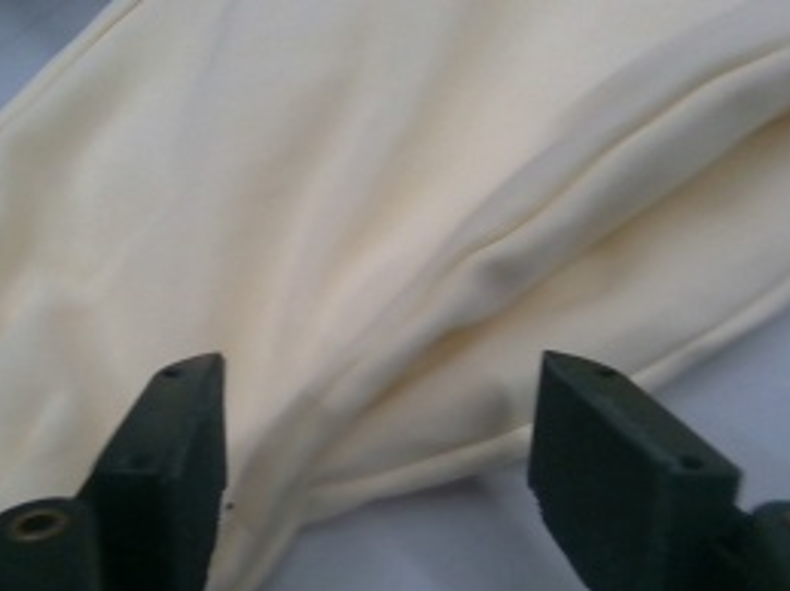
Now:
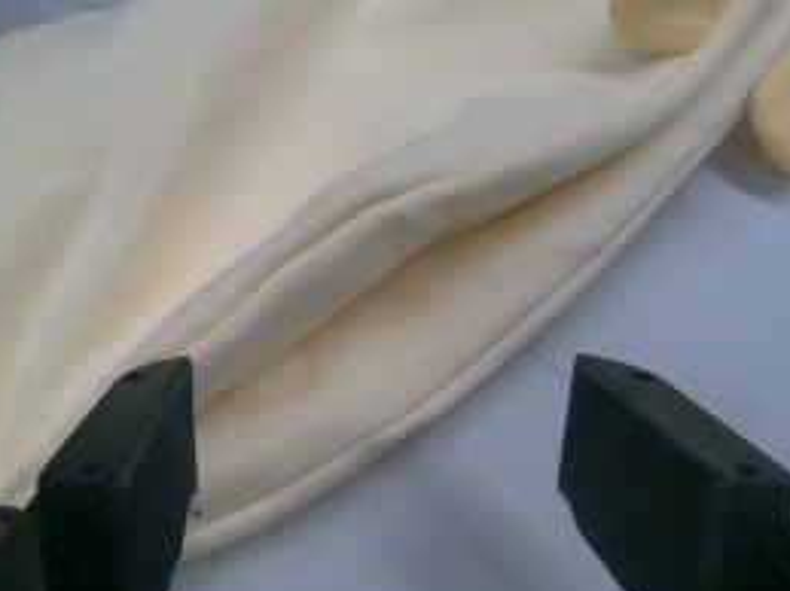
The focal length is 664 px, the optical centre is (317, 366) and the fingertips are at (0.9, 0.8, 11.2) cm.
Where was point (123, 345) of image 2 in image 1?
[397, 235]
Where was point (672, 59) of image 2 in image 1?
out of view
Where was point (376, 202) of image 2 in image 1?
[716, 75]
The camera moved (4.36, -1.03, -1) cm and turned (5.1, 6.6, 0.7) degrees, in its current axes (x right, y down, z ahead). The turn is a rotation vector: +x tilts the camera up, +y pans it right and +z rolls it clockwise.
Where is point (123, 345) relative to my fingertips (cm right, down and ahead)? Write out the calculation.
Match in image 1: (397, 235)
Lens distortion: small
Corrected for the turn = (397, 235) rotated by (-5.1, -6.6, -0.7) degrees = (318, 296)
Disparity in x = 318 - 123 = 195 px
Pixels from centre = 318 - 317 = 1 px
Depth = (focal length × move right - pixels from centre × move ahead) / disparity = (664 × 4.36 - 1 × (-1)) / 195 = (2895.04 - (-1)) / 195 = 2896.04 / 195 = 14.9 cm
Right of the camera = (x - centre x) × depth / focal length = (123 - 317) × 14.9 / 664 = -4.4 cm
Down from the camera = (y - centre y) × depth / focal length = (345 - 366) × 14.9 / 664 = -0.5 cm
Offset = (right, down, depth) - fingertips = (-4.4, -0.5, 14.9) - (0.9, 0.8, 11.2) = (-5.3, -1.3, 3.7) cm
Between the fingers? no
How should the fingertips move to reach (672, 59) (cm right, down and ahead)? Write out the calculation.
Match in image 1: out of view, so can't triangulate
Estimated depth ≈ 16.2 cm
Right of the camera ≈ 8.8 cm
Down from the camera ≈ -7.6 cm
Offset = (right, down, depth) - fingertips = (8.8, -7.6, 16.2) - (0.9, 0.8, 11.2) = (7.9, -8.4, 5.0) cm
Between the fingers? no
